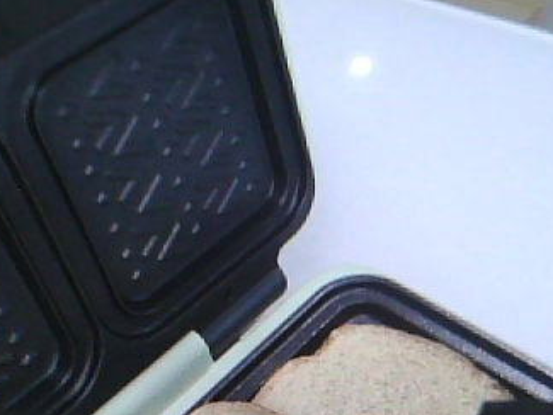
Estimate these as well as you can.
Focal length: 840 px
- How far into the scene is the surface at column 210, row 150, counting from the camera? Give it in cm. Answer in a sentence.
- That's 34.9 cm.
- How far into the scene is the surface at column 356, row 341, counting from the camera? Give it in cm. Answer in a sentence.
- I'd say 36.0 cm.
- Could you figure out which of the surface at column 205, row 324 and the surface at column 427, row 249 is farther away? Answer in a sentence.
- The surface at column 427, row 249 is the farther one.
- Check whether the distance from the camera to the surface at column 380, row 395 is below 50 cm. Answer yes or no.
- Yes
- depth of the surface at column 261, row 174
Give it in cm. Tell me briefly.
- Somewhere near 37.4 cm.
